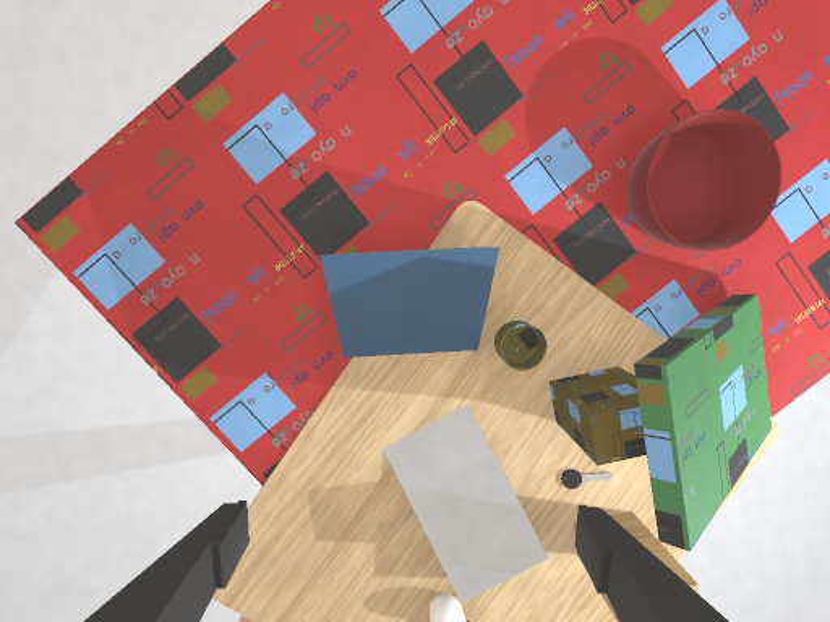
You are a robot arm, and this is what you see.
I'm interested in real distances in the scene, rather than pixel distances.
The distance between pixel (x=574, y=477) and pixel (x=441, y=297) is 25.3 cm.
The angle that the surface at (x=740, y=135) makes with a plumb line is 7 deg.
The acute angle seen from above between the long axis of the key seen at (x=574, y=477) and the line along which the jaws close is 13 deg.
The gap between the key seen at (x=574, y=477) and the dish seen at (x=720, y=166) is 23.9 cm.
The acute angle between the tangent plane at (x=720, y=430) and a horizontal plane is 38 deg.
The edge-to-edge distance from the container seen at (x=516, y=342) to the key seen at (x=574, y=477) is 12.7 cm.
